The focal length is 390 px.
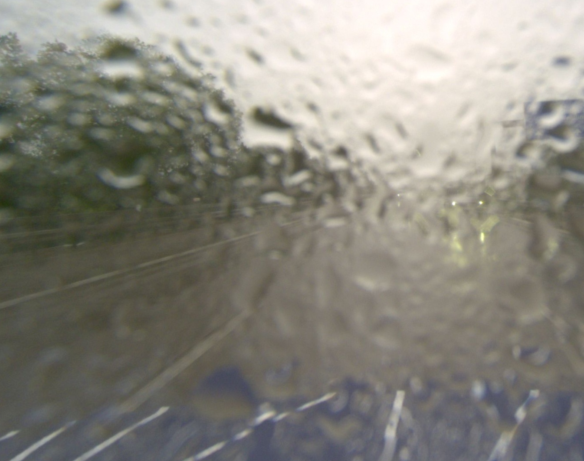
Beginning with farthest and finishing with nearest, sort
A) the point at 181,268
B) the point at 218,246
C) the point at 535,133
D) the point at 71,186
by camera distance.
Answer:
the point at 71,186, the point at 535,133, the point at 218,246, the point at 181,268

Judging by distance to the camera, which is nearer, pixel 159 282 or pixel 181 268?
pixel 159 282

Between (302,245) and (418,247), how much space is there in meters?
4.57

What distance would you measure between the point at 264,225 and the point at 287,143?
192ft

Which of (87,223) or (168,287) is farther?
(87,223)

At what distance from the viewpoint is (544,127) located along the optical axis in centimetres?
3159

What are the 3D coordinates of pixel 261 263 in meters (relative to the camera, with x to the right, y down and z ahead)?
(-0.56, 0.77, 10.18)

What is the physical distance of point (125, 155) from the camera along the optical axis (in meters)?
34.4

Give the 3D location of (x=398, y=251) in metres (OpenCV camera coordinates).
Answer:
(2.85, 0.57, 10.07)

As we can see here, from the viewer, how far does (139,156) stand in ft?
113

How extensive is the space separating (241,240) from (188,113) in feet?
75.5

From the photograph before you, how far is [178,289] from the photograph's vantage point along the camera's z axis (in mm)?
8154

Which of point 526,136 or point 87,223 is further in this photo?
point 526,136

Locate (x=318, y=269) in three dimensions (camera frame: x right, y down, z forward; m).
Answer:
(0.69, 0.82, 8.86)

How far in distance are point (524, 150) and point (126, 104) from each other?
33.6 metres

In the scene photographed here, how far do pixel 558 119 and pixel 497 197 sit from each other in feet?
45.4

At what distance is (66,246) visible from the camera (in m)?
15.3

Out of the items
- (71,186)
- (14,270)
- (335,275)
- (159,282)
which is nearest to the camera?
(335,275)

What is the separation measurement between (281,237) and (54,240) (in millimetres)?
6541

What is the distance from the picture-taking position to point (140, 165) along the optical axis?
36803 millimetres

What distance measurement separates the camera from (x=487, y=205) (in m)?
27.2

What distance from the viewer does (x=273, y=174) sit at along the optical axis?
63.2 metres

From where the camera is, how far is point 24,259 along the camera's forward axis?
13482 mm
